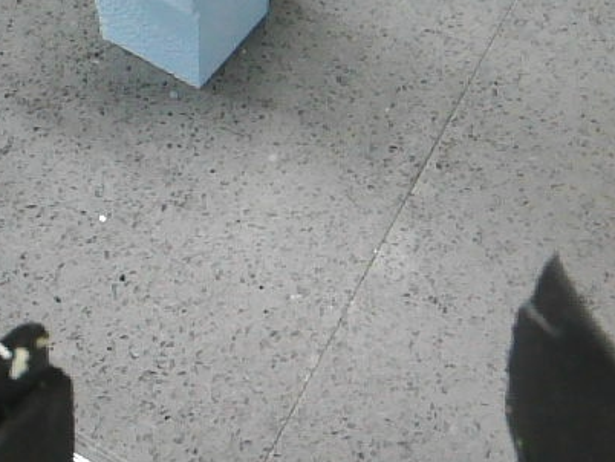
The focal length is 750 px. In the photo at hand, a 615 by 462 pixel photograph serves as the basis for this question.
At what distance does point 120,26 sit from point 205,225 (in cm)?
10.9

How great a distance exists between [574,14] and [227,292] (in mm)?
243

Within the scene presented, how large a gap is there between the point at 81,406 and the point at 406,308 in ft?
0.432

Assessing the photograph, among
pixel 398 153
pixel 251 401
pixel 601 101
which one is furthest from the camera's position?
pixel 601 101

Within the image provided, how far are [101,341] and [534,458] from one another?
0.215 metres

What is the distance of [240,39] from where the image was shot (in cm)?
36.7

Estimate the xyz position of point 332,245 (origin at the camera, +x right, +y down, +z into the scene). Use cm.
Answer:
(1.1, 0.6, 32.4)

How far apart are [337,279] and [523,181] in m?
0.101

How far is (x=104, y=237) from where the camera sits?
1.033 ft

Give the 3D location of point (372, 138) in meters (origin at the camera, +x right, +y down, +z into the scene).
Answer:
(0.030, -0.043, 0.352)

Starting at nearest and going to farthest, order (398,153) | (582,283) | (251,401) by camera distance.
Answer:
(251,401) < (582,283) < (398,153)

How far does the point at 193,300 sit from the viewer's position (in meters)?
0.306

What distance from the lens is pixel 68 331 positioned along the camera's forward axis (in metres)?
0.295

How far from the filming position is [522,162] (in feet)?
1.159

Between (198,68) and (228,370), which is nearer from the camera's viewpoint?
(228,370)

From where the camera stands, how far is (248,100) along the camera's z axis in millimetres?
356

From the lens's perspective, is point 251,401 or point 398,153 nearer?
point 251,401

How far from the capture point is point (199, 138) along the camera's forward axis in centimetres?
34.3

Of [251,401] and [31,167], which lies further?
[31,167]

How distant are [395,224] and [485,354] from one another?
2.55 inches

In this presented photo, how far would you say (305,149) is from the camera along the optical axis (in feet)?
1.133

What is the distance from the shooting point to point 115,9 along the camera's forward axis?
0.339 m

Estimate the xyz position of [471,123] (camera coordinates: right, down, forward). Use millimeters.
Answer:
(78, -52, 362)
